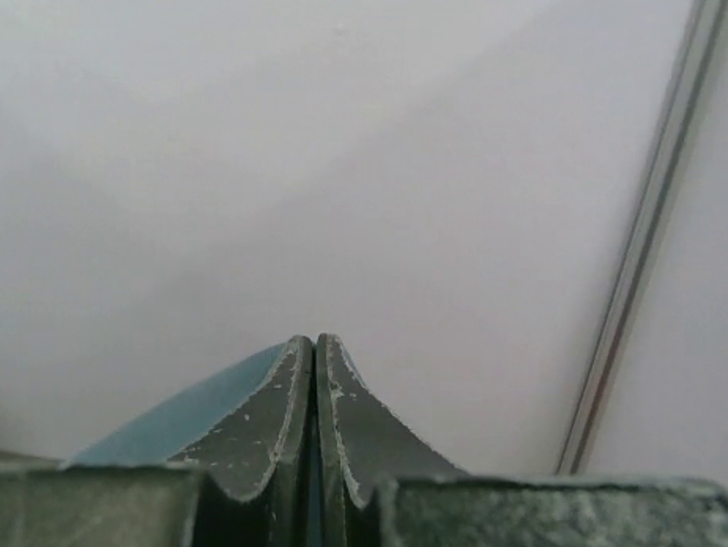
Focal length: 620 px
Give me the depth of the spot at column 717, row 114. Answer: about 671 millimetres
Estimate depth: the spot at column 5, row 289. Answer: about 858 millimetres
Depth to the spot at column 189, row 230, please. Answer: about 798 millimetres
